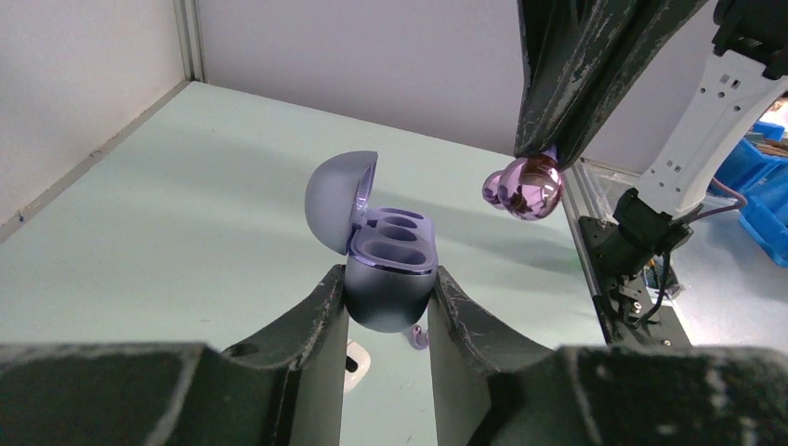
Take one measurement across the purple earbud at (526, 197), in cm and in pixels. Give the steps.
Real span ≈ 1.8 cm
Endpoints: (515, 160), (533, 219)
Apparent span = √((533 - 515)² + (219 - 160)²) = 62 px
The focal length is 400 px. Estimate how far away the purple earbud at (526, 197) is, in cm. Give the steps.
Depth = focal length · real span / apparent span = 400 · 1.8 / 62 = 11.6 cm
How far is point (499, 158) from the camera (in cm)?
77.0
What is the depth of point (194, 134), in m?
0.63
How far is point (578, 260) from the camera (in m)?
0.60
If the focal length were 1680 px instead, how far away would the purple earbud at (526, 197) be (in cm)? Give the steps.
Depth = focal length · real span / apparent span = 1680 · 1.8 / 62 = 48.8 cm
